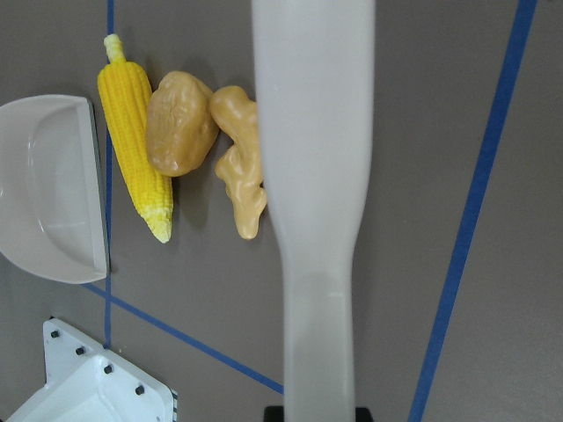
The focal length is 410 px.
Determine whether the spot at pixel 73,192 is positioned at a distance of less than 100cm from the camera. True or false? true
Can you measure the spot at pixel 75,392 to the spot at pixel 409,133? 51.6cm
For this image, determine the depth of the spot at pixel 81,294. 56.3cm
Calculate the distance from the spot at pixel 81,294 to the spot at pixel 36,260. 7.4cm
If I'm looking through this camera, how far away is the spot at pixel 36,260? 53.5cm
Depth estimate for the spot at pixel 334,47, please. 11.6cm
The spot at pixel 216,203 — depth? 40.4cm
